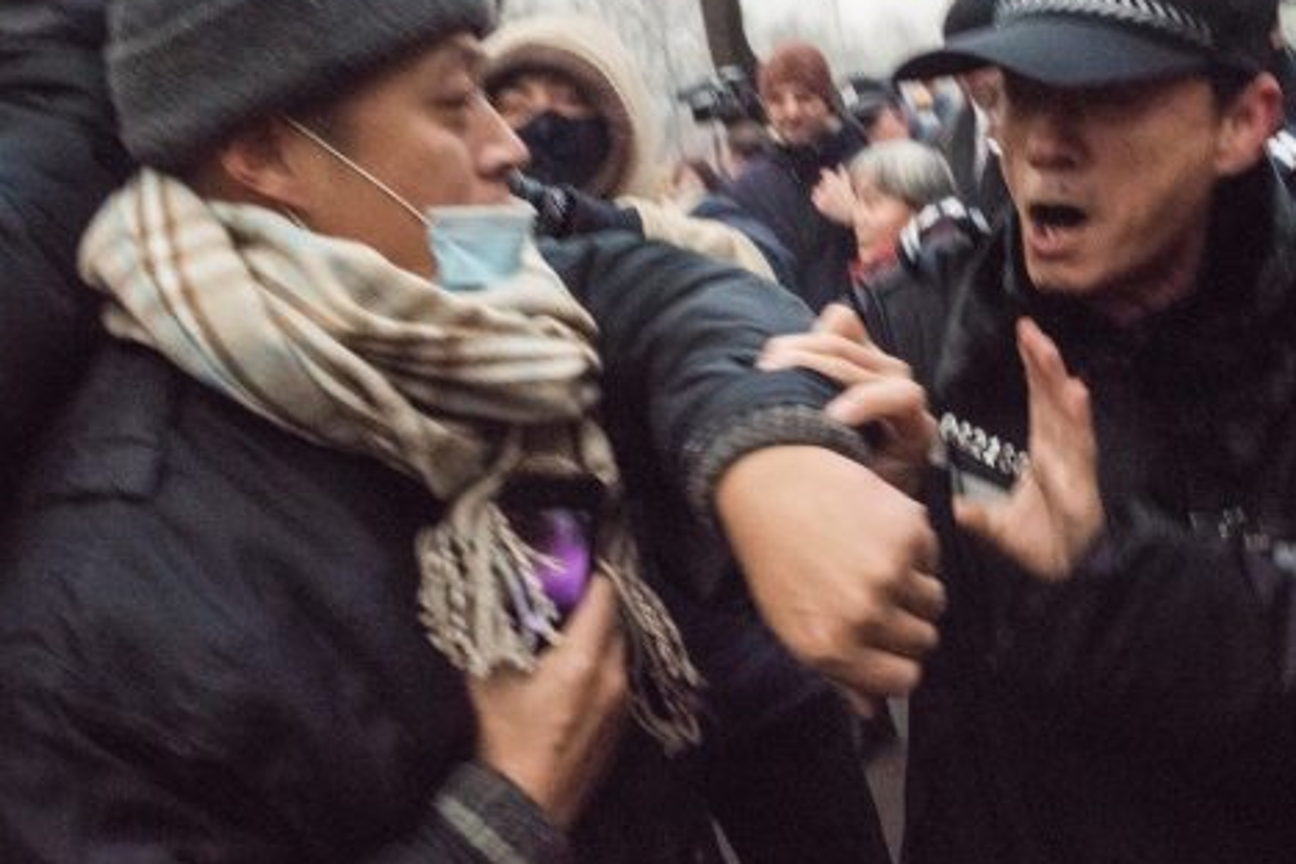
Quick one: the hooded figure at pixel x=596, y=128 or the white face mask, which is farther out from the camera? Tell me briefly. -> The hooded figure, it's more distant.
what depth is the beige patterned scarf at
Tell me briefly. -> The depth is 100.3 centimeters.
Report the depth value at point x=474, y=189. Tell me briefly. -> Maybe 111.5 centimeters.
